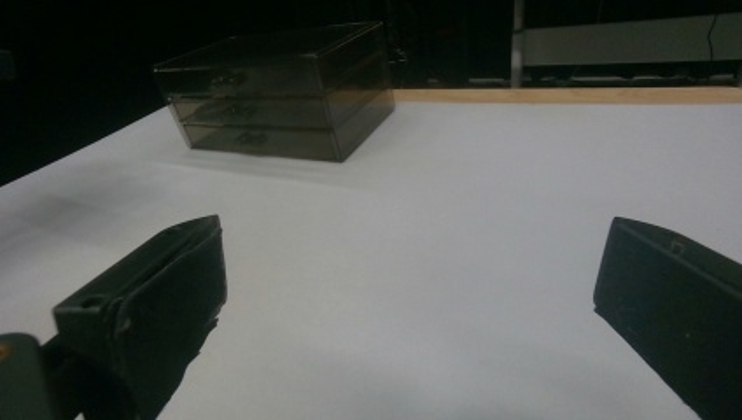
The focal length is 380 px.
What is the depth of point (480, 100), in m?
0.43
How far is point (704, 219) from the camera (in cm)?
23.3
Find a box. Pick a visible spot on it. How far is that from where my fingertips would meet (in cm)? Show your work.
Where the fingertips would meet: pixel (400, 231), depth: about 11.2 cm
Box: pixel (282, 93), depth: about 35.9 cm
Ahead = object depth - fingertip depth = 35.9 - 11.2 = 24.7 cm
Right of the fingertips: about -9.2 cm
Down from the fingertips: about -11.6 cm
Straight-line distance = sqrt(ahead^2 + right^2 + down^2) = sqrt(24.7^2 + (-9.2)^2 + (-11.6)^2) = 28.8 cm
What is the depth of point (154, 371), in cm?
6.3
